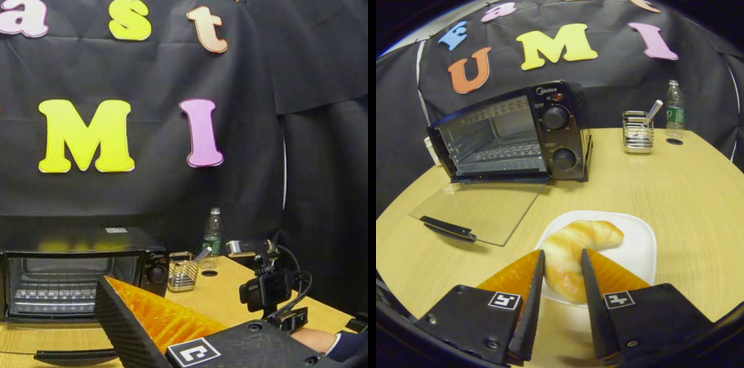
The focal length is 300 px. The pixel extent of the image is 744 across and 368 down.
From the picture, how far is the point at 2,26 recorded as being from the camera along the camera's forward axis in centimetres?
79.8

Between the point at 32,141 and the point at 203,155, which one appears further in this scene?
the point at 203,155

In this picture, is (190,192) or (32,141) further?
(190,192)

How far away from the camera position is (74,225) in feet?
2.939

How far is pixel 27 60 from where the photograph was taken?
84.3 centimetres

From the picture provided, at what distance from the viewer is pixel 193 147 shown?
107.6 centimetres

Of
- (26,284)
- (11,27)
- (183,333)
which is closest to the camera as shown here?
(183,333)

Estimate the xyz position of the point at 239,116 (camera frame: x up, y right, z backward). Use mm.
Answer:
(286, 242, -1155)

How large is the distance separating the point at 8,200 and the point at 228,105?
901 millimetres

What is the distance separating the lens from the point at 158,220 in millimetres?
1023

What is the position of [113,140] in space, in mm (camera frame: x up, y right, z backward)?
(168, -237, -967)

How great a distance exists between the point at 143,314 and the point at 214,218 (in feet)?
2.465

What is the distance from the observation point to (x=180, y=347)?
85 mm

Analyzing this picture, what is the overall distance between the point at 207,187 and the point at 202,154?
0.446 ft

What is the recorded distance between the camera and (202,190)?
1.100 metres

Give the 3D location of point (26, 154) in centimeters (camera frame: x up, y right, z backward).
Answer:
(10.8, -50.1, -83.0)

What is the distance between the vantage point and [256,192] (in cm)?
115.7

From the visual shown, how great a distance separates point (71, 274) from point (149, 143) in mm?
569

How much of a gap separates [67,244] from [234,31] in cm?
120.6

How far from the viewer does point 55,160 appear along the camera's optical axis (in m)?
0.878

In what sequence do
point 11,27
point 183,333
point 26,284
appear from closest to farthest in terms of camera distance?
point 183,333 → point 26,284 → point 11,27

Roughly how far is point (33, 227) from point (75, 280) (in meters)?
0.347
